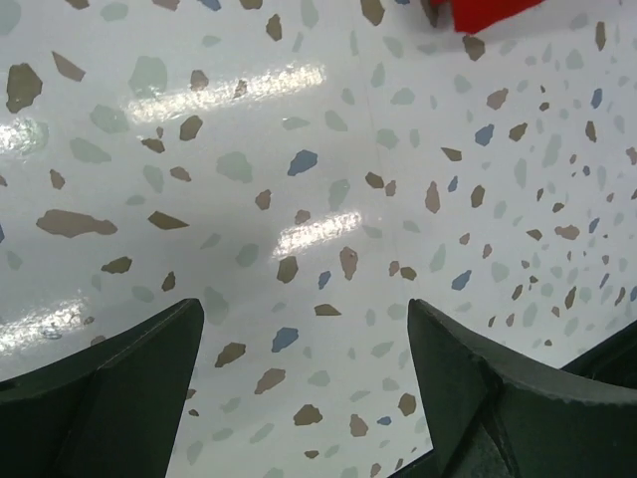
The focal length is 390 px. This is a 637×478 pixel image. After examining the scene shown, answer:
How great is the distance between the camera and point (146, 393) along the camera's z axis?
9.9cm

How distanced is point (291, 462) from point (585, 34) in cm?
37.0

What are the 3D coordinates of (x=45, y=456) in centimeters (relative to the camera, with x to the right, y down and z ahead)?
(-4.6, 3.6, 6.4)

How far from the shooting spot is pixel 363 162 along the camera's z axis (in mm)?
231

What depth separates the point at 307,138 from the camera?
21.5 cm

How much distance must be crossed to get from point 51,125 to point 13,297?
78 millimetres

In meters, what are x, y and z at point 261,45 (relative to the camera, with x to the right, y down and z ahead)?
(-0.032, -0.100, 0.196)

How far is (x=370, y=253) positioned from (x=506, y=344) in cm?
15.4

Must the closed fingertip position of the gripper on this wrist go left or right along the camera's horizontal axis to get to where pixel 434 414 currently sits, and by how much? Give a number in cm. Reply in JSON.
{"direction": "right", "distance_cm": 4.1}

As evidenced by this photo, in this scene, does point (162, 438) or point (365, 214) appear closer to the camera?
point (162, 438)

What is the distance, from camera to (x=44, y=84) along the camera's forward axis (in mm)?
163

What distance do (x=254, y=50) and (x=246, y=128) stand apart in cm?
3.9

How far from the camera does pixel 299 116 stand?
210 mm

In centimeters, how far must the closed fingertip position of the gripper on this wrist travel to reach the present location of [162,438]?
6.3

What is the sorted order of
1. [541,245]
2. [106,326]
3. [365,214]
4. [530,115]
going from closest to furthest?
[106,326]
[365,214]
[530,115]
[541,245]

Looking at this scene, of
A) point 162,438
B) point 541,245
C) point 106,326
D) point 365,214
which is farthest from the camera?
point 541,245

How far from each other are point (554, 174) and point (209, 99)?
0.261 meters

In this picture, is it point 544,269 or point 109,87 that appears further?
point 544,269

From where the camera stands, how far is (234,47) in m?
0.191

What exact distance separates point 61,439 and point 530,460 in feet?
0.264

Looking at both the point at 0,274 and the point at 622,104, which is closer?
the point at 0,274

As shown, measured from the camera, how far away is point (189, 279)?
0.202 meters

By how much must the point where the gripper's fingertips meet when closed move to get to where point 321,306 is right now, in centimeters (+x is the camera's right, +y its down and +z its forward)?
(0.6, 1.4, 8.8)

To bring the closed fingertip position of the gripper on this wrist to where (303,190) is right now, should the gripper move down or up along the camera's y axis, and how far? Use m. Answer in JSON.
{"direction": "up", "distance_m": 0.053}

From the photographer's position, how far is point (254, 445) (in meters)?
0.233

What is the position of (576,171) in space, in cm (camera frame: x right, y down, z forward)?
(20.3, -5.7, 31.0)

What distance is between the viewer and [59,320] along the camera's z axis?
0.180 metres
